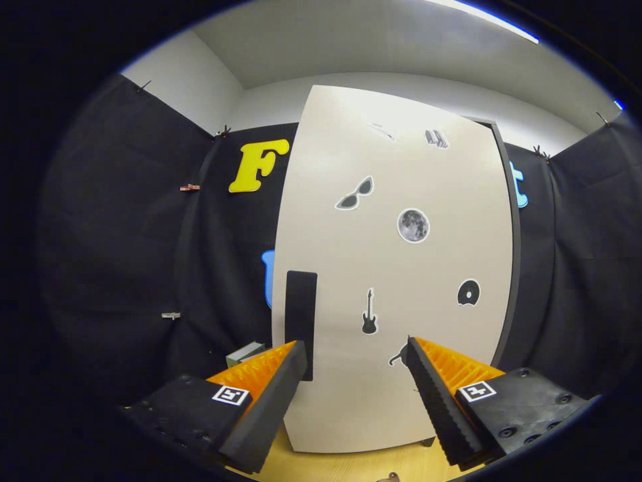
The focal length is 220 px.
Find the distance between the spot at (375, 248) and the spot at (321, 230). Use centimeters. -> They're about 6.7 centimeters apart.
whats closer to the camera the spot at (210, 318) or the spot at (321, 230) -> It's the spot at (321, 230).
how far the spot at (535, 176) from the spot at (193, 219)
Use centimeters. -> 158.9 centimeters or so.
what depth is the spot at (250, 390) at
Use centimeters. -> Its depth is about 7.7 centimeters.
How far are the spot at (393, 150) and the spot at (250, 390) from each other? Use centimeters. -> Best guess: 31.7 centimeters.
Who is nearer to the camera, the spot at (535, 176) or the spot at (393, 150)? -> the spot at (393, 150)
